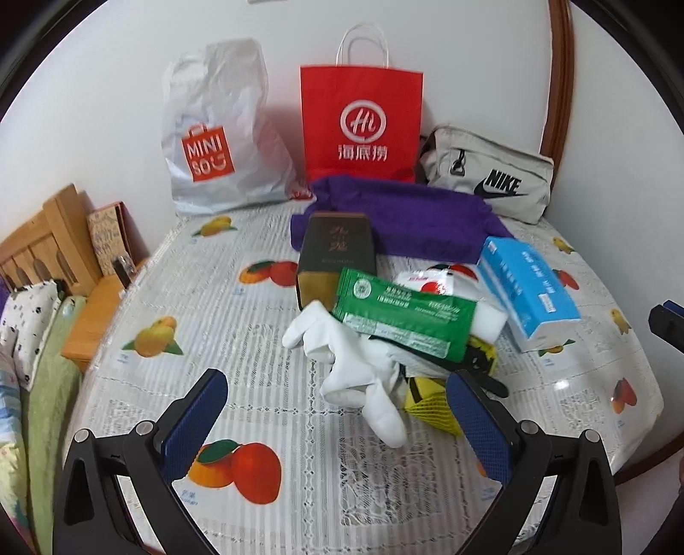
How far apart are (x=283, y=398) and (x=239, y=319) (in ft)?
0.369

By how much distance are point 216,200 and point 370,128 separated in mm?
321

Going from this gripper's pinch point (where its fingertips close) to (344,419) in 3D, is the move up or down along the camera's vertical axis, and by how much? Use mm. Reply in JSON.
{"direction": "down", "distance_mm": 69}

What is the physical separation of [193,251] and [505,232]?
522 mm

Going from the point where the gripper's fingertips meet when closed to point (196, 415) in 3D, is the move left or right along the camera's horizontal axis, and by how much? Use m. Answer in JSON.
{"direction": "left", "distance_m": 0.050}

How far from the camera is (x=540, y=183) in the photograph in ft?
1.443

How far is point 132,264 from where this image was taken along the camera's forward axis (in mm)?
575

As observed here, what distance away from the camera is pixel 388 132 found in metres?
0.425

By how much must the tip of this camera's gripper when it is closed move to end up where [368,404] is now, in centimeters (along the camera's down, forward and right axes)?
(5.1, 6.6, 2.5)

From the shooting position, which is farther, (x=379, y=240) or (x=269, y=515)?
(x=379, y=240)

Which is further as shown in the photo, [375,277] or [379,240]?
[379,240]

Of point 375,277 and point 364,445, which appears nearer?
point 364,445

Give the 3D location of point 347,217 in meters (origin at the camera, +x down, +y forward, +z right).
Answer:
(-0.098, 0.317, 0.012)

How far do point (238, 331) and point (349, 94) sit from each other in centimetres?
43.8

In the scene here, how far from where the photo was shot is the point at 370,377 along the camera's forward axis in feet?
0.641

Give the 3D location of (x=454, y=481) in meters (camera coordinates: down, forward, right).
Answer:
(0.151, 0.160, 0.096)

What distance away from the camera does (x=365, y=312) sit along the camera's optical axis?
23.5 cm

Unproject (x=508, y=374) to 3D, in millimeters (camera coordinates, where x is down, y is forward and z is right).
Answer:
(82, 228, 182)

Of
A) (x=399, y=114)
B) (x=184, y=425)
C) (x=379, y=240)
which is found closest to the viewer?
(x=184, y=425)

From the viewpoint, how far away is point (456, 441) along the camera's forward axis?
18.5cm

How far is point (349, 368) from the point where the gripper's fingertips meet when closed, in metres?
0.065

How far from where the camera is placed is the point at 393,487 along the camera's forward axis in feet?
0.529

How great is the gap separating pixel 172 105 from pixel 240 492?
0.522 meters

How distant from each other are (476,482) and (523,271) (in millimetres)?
242

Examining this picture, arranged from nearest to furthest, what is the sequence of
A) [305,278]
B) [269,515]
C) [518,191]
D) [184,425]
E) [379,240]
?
[184,425] < [269,515] < [305,278] < [379,240] < [518,191]

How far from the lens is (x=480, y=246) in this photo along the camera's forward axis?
341 mm

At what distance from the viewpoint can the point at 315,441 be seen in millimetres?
190
